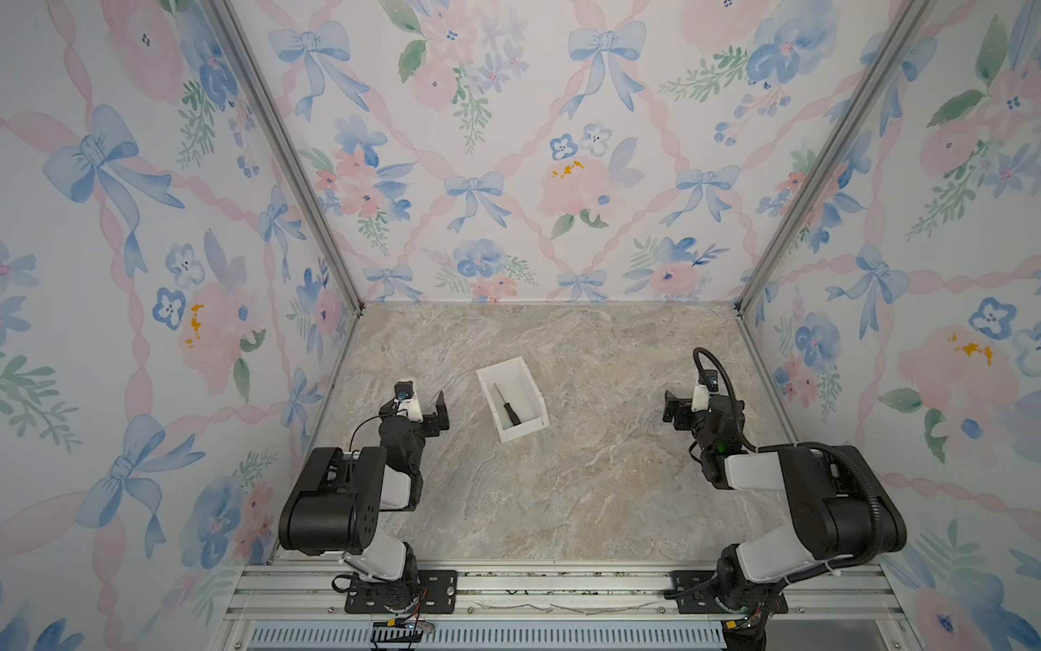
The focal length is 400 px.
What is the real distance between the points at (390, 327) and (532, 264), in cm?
44.9
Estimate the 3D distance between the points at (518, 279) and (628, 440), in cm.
55.1
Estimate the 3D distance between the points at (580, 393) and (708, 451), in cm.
35.5
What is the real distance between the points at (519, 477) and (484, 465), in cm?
8.4
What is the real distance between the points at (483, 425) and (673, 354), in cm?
55.1
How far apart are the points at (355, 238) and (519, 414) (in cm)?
64.0
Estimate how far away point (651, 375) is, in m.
1.068
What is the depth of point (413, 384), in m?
0.809
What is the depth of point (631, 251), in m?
1.119
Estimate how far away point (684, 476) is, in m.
0.898
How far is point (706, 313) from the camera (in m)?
1.204
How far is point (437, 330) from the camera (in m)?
1.165
